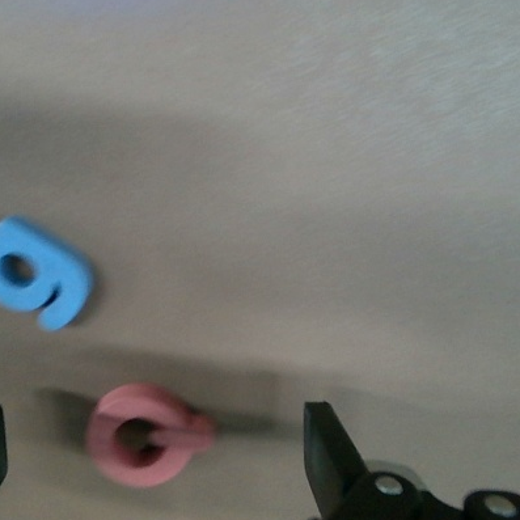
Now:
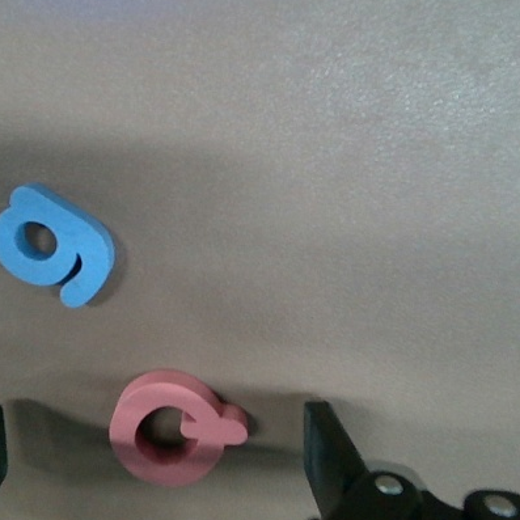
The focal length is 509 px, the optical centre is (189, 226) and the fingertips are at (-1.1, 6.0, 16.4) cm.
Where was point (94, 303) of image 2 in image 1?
[71, 325]
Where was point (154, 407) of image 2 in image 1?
[127, 418]
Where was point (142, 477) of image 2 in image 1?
[116, 481]
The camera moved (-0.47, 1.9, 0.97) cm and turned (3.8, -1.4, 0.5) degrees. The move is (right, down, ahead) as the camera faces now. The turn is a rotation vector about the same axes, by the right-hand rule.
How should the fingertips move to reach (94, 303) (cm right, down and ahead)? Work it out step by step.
Same point in image 1: (71, 325)
Lens distortion: small
Without the rotation = (71, 325) rotated by (-3.8, 1.4, -0.5) degrees = (83, 361)
Parallax in y = 361 − 303 = 58 px
Pixels from centre = 361 − 226 = 135 px
Depth = (focal length × move down − pixels from centre × move ahead) ÷ parallax = (509 × 1.9 − 135 × 0.97) ÷ 58 = (967.1 − 130.95) ÷ 58 = 836.15 ÷ 58 = 14.4 cm
Right of the camera = (x − centre x) × depth ÷ focal length = (94 − 189) × 14.4 ÷ 509 = -2.7 cm
Down from the camera = (y − centre y) × depth ÷ focal length = (303 − 226) × 14.4 ÷ 509 = 2.2 cm
Offset = (right, down, depth) − fingertips = (-2.7, 2.2, 14.4) − (-1.1, 6.0, 16.4) = (-1.6, -3.8, -2.0) cm
Between the fingers? no
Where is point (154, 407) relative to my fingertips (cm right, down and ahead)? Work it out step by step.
Same point in image 1: (127, 418)
Lens distortion: small
Without the rotation = (127, 418) rotated by (-3.8, 1.4, -0.5) degrees = (140, 458)
Parallax in y = 458 − 407 = 51 px
Pixels from centre = 458 − 226 = 232 px
Depth = (focal length × move down − pixels from centre × move ahead) ÷ parallax = (509 × 1.9 − 232 × 0.97) ÷ 51 = (967.1 − 225.04) ÷ 51 = 742.06 ÷ 51 = 14.6 cm
Right of the camera = (x − centre x) × depth ÷ focal length = (154 − 189) × 14.6 ÷ 509 = -1.0 cm
Down from the camera = (y − centre y) × depth ÷ focal length = (407 − 226) × 14.6 ÷ 509 = 5.2 cm
Offset = (right, down, depth) − fingertips = (-1.0, 5.2, 14.6) − (-1.1, 6.0, 16.4) = (0.1, -0.8, -1.8) cm
Between the fingers? yes
